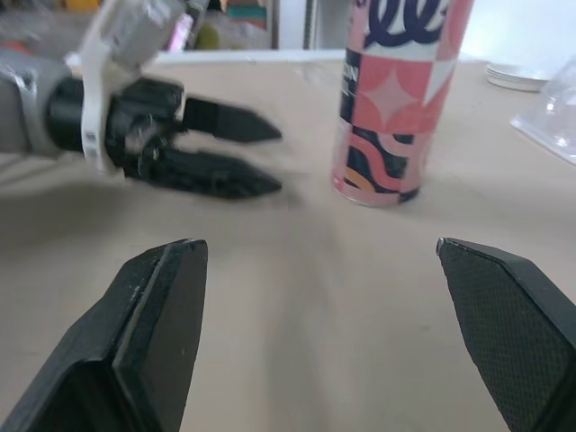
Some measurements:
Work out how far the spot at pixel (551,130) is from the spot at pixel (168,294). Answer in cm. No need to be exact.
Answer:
approximately 43 cm
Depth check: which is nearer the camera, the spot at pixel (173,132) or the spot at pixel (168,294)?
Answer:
the spot at pixel (168,294)
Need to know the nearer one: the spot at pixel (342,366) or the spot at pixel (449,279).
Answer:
the spot at pixel (449,279)
